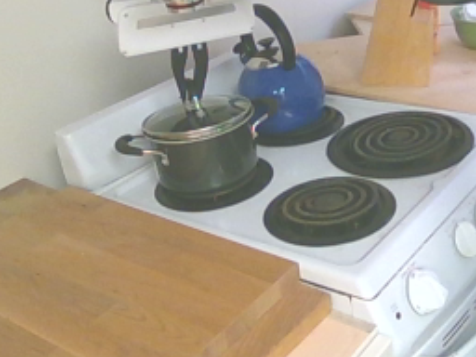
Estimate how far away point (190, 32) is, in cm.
105.9
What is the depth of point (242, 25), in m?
1.084
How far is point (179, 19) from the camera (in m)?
1.046
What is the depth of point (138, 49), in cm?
104.2
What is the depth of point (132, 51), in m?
1.040
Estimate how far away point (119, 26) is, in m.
1.015
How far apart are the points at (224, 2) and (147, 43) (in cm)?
12.2
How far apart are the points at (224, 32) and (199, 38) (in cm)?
3.6
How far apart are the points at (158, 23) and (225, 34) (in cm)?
9.9
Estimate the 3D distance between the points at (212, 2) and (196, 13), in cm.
3.0
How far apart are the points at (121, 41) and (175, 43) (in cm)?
7.5
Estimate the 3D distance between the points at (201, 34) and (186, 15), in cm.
3.6
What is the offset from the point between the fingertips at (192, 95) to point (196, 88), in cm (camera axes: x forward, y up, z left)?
-1.7, 1.1, -0.9
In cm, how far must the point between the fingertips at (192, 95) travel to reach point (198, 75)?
4.2
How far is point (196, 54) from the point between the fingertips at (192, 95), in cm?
7.5
